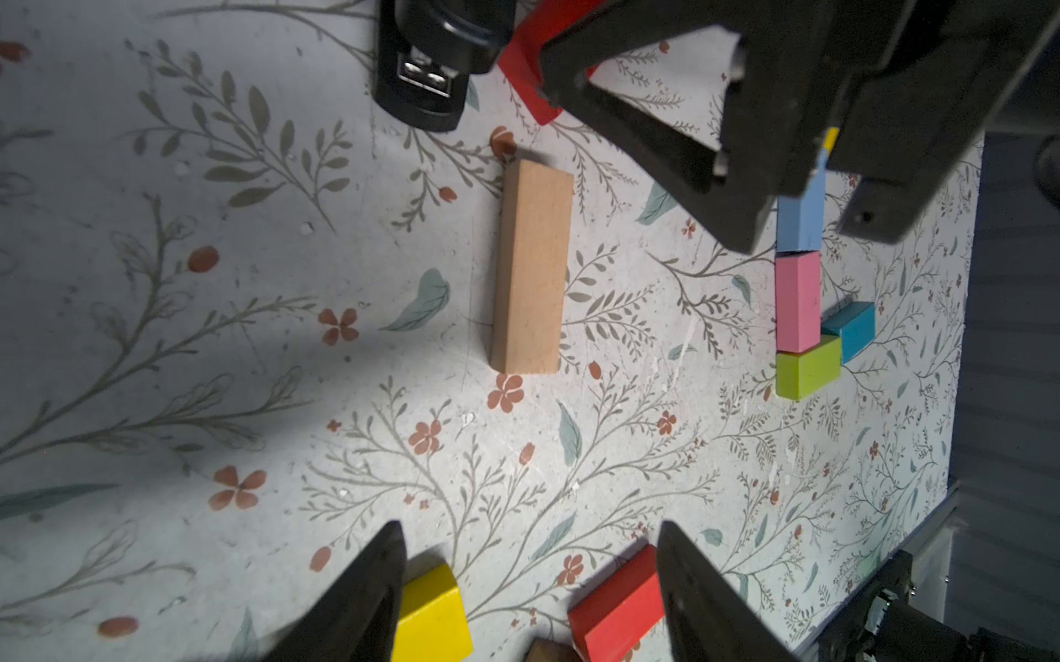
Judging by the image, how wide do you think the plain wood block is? It's about 0.028 meters across.
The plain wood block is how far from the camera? Roughly 0.140 meters.
